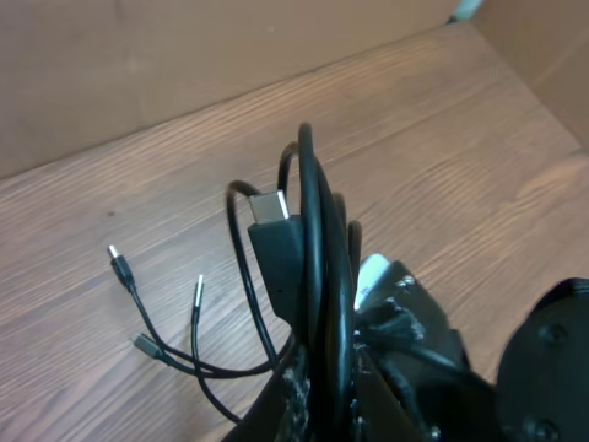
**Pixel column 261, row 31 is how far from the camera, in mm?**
549

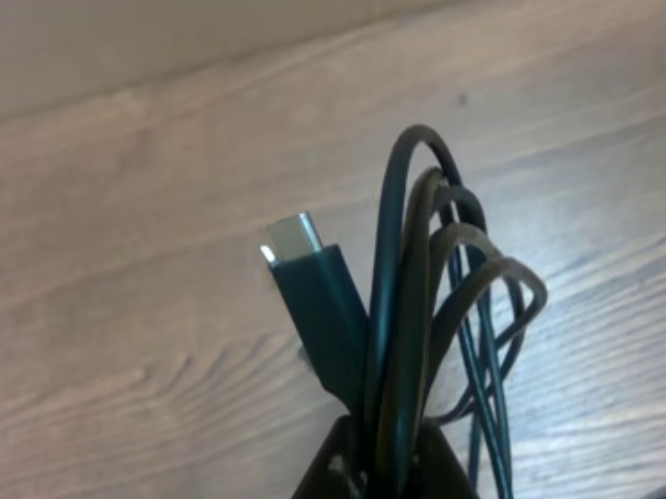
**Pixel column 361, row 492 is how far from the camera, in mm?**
82

